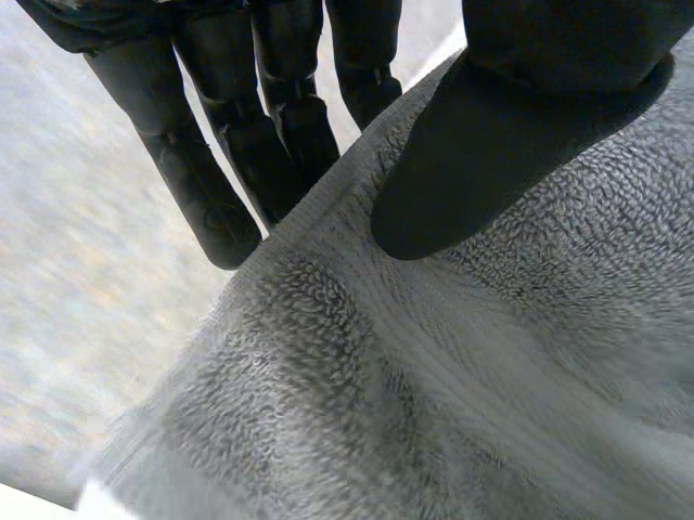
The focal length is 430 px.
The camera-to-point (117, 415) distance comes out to 59.9 cm.
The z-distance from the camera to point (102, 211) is 56.4 cm.
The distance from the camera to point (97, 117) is 54.9 cm.
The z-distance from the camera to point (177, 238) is 61.4 cm.
